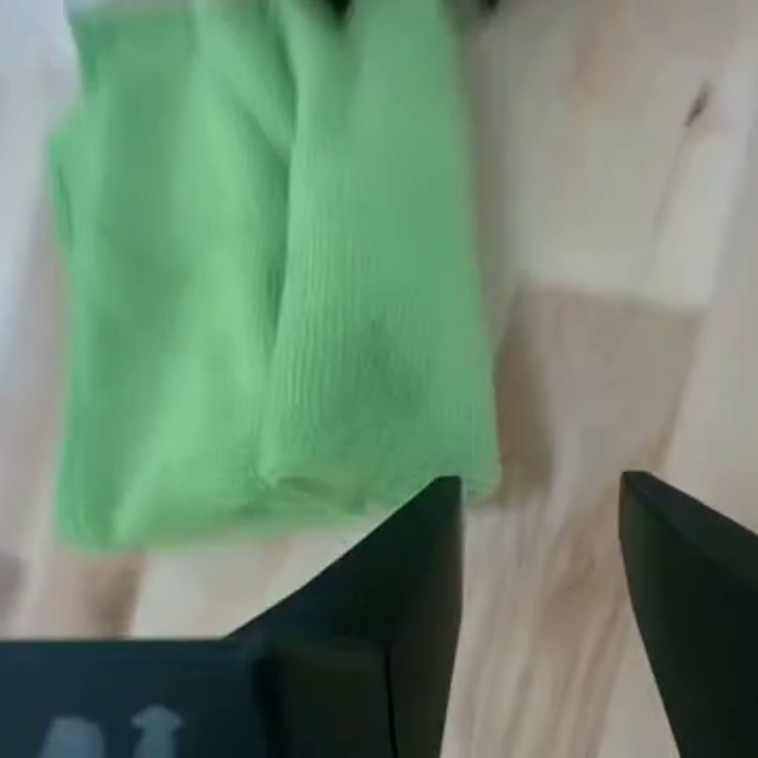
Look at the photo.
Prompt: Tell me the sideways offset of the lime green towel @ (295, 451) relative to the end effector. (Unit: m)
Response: left by 0.048

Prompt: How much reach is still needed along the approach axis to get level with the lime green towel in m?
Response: 0.036

